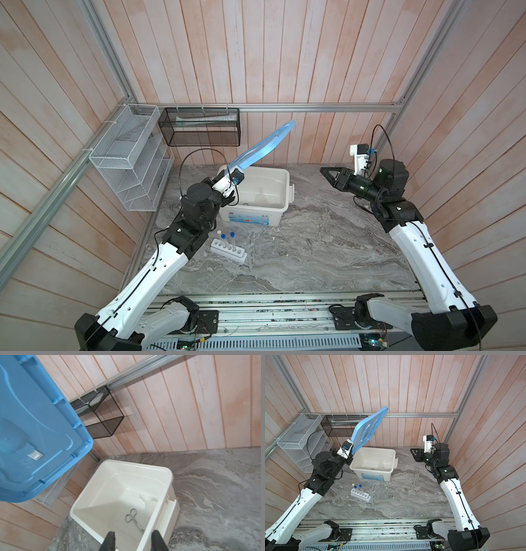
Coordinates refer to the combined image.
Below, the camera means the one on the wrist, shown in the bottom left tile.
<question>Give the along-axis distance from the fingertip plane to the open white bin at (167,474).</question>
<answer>~10.1 inches</answer>
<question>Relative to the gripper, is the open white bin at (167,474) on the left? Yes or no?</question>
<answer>no</answer>
